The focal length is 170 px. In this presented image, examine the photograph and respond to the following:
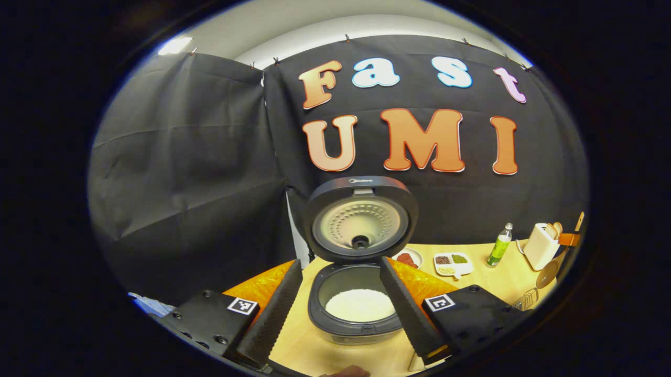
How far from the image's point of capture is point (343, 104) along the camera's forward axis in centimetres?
75.2

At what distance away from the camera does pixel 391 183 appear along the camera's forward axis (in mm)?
269

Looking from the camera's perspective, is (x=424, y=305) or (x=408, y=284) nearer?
(x=424, y=305)

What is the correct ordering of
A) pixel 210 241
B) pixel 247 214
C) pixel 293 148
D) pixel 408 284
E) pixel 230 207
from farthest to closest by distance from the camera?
1. pixel 293 148
2. pixel 247 214
3. pixel 230 207
4. pixel 210 241
5. pixel 408 284

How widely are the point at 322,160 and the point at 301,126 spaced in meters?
0.28

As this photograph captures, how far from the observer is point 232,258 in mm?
686

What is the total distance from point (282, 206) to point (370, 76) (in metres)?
1.06

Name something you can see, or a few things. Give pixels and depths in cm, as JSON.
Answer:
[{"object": "rice cooker", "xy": [359, 309], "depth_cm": 32.6}]

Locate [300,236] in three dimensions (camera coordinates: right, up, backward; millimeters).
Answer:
(-270, -400, -1261)

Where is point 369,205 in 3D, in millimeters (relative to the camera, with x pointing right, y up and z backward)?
(65, -28, -307)

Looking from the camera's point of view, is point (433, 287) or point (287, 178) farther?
point (287, 178)

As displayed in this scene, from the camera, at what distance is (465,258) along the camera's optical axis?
477 mm

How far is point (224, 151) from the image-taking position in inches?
26.14

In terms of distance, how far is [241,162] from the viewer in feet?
2.54

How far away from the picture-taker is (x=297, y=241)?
4.258ft

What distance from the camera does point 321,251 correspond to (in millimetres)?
391

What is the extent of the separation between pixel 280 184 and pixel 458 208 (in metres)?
1.04

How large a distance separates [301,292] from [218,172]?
0.68m
